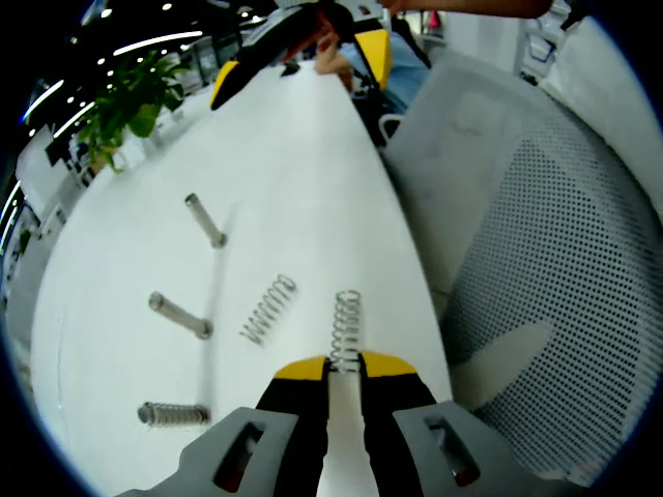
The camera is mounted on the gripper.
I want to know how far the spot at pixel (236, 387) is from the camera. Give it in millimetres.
117
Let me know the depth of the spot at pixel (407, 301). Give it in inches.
5.8
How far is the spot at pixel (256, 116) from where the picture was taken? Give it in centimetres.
38.3
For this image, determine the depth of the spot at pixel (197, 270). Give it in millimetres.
172
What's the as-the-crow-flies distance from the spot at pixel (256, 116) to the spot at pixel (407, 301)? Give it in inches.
18.3
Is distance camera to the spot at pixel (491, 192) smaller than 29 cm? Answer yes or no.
Yes
